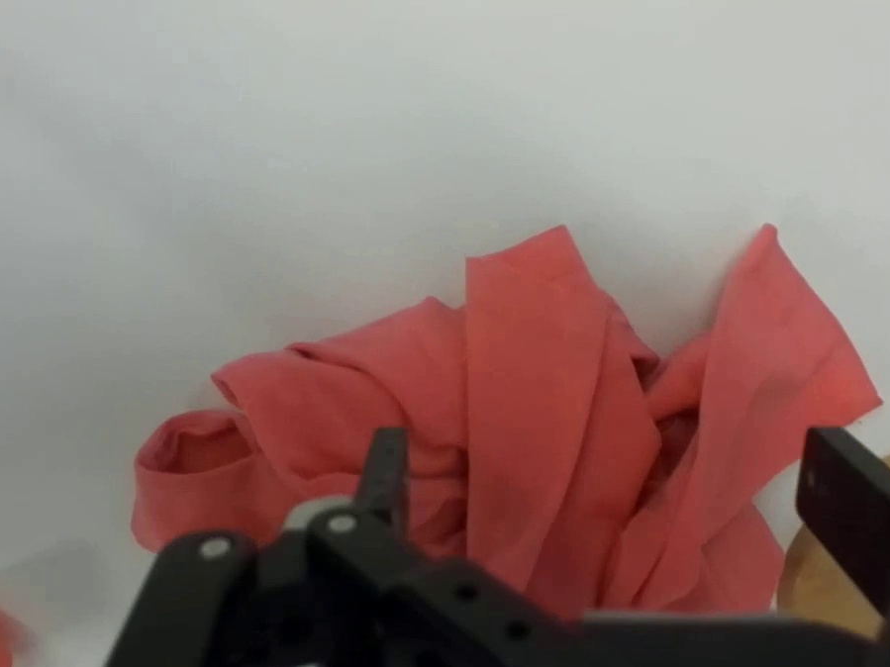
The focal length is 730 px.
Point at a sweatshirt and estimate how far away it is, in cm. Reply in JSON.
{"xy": [533, 377], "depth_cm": 25.9}
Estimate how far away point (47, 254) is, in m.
0.285
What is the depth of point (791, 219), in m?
0.286
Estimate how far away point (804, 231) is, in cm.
28.8
